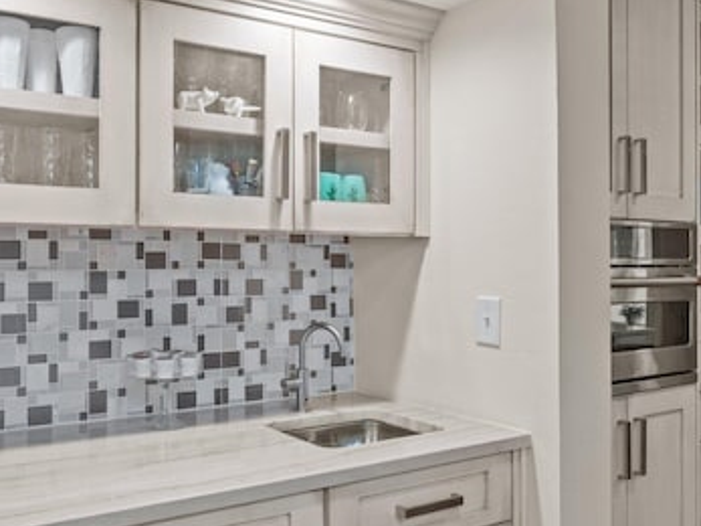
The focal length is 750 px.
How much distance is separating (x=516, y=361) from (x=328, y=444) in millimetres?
540

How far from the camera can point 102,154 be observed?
1.59m

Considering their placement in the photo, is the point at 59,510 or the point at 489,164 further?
the point at 489,164

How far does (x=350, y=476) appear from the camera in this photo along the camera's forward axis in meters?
1.57

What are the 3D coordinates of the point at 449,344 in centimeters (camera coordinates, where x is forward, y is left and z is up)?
(215, -27, -23)

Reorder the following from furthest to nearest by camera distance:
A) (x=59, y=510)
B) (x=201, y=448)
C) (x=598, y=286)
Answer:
(x=598, y=286), (x=201, y=448), (x=59, y=510)

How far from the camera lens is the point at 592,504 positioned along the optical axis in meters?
2.02

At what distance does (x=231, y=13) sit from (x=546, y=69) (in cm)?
79

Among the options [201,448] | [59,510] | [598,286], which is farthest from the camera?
[598,286]

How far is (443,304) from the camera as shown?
2.16 metres

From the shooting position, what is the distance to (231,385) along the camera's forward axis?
2148mm

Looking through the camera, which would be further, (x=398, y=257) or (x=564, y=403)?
(x=398, y=257)

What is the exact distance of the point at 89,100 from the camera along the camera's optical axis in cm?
158

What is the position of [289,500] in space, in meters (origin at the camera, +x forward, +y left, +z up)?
(1.49, 0.12, -0.47)

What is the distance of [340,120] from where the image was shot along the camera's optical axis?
203 cm

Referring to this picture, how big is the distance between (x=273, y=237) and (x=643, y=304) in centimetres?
121

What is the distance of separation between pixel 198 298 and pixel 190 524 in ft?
2.75

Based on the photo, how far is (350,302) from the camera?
243 cm

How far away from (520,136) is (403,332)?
0.67 m

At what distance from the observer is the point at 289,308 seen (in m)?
2.27

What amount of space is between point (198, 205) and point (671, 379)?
172cm

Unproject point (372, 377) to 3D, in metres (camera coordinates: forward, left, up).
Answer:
(2.38, -0.06, -0.36)

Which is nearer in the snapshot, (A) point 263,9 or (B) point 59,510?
(B) point 59,510
